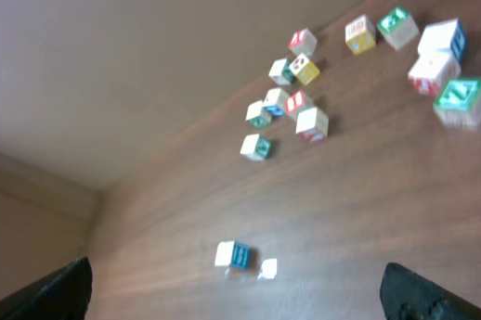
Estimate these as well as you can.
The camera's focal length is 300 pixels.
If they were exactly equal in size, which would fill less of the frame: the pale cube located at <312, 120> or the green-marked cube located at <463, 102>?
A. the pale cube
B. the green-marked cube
A.
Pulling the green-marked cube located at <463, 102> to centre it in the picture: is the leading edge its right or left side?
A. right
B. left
B.
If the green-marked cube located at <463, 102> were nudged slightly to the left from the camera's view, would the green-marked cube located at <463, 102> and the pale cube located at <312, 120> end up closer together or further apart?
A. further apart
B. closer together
B.
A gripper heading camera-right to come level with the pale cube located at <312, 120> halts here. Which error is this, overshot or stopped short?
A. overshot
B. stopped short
B.
